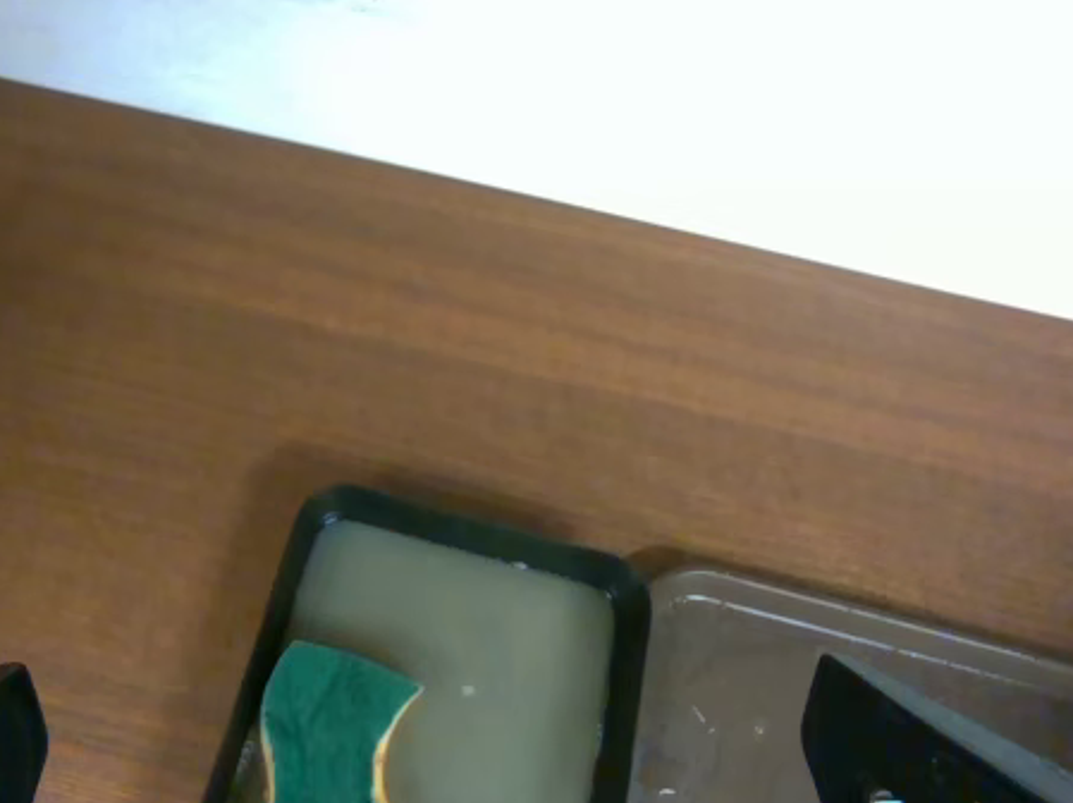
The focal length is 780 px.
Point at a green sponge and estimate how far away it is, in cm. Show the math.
Position in the image: (335, 699)
Edges: (263, 747), (383, 765)
Size in pixels = √((383 - 263)² + (765 - 747)²) = 121 px
Real size ≈ 5.8 cm
Depth = focal length × real size / size in pixels = 780 × 5.8 / 121 = 37.4 cm
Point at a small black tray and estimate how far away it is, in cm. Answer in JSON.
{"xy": [345, 503], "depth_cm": 43.1}
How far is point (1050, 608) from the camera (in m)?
0.462
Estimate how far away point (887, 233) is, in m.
0.535
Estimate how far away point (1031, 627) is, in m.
0.455
